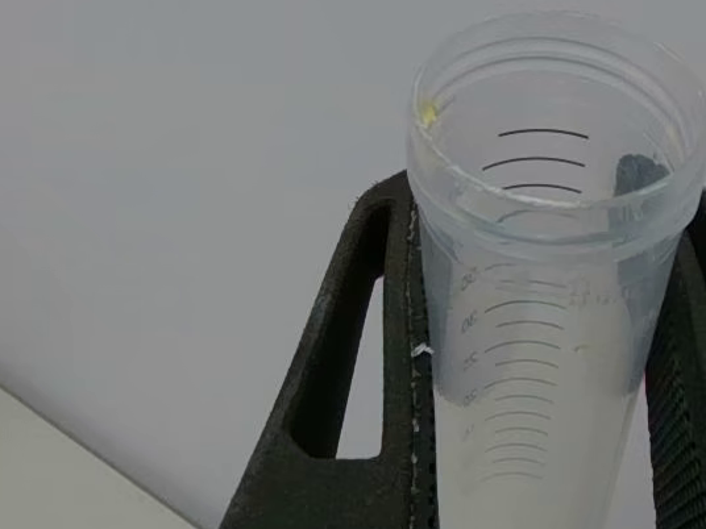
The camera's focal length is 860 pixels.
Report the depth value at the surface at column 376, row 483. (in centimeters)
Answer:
11.2 cm
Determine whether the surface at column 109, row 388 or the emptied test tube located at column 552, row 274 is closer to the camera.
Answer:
the emptied test tube located at column 552, row 274
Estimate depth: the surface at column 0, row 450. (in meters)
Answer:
0.441 m
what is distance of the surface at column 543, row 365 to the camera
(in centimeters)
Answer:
14.5 cm
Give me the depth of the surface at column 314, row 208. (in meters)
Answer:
0.387 m
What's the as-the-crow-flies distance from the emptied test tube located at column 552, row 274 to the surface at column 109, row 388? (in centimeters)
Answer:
36.6 cm
